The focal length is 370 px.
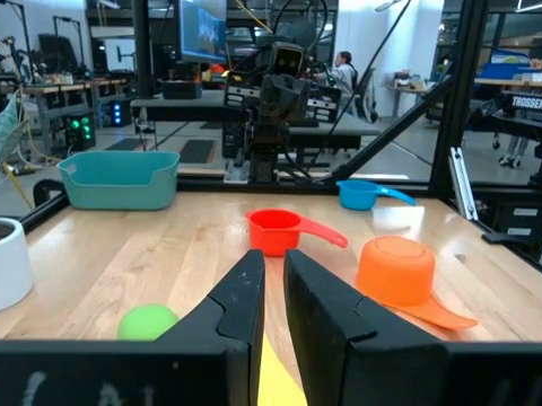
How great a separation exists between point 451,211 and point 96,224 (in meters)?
0.635

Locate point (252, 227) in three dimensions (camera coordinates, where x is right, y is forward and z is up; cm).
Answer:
(-2.6, 49.7, -3.3)

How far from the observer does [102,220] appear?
0.593m

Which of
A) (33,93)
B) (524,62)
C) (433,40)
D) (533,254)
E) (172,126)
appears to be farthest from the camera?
(433,40)

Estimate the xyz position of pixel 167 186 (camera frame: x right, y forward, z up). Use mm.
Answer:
(-185, 640, 29)

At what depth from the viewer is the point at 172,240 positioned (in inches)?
21.02

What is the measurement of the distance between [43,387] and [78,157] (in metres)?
0.738

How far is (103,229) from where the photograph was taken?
560 millimetres

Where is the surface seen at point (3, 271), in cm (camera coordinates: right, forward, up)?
(-27.3, 34.9, -7.0)

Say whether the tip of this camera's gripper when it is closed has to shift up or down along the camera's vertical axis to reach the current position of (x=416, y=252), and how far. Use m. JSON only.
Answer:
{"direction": "down", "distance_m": 0.031}

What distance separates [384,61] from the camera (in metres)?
4.498

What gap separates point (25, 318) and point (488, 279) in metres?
0.536

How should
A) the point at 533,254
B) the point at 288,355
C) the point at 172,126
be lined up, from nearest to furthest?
the point at 288,355, the point at 533,254, the point at 172,126

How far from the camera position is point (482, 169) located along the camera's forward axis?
141.96 inches

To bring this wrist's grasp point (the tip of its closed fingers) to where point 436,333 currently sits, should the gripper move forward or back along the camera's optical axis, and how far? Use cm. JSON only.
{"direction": "forward", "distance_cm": 26.2}

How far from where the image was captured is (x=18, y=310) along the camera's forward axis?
1.181ft

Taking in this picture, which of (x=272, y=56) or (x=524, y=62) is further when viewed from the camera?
(x=524, y=62)

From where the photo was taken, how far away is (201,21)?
46.17 inches

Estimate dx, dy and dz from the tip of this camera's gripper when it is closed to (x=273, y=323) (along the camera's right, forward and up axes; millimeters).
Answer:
(1, 261, -102)

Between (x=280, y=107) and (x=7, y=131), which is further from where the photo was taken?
(x=280, y=107)

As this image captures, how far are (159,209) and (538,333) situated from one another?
55.2 cm

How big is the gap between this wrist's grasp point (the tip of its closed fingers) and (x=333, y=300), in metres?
0.038

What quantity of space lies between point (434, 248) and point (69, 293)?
49.3cm

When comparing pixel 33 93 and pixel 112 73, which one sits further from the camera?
pixel 112 73

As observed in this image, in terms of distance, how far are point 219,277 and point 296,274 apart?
0.372 metres

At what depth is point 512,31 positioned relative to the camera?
13.494 ft

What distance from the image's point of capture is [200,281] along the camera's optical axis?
17.13 inches
